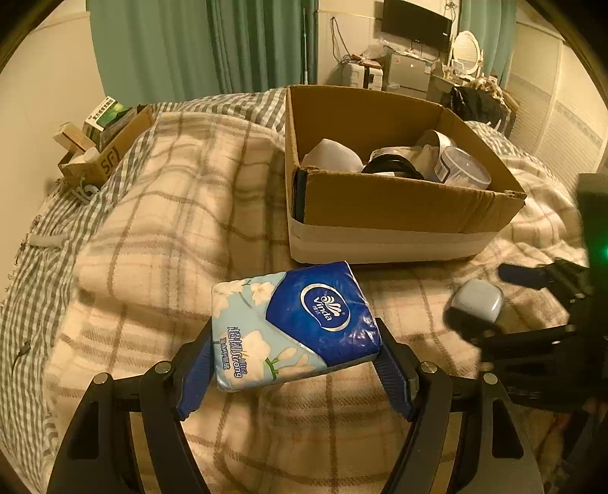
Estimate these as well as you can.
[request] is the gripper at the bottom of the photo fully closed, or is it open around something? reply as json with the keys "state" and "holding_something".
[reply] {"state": "open", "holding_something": true}
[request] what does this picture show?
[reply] a gripper holds a blue vinda tissue pack above a bed with a plaid blanket, with an open cardboard box of odds and ends behind it.
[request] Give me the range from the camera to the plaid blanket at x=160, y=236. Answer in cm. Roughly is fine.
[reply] 15
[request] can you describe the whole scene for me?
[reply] it's a bedroom seen from a robot or hand-held gripper, with a cream plaid blanket and checked bedding spread over the bed. a cardboard box full of assorted items sits on the bed, a smaller box is off to the left, and another black gripper-like device reaches in from the right. in the background there are green curtains, a dark screen and a round mirror.
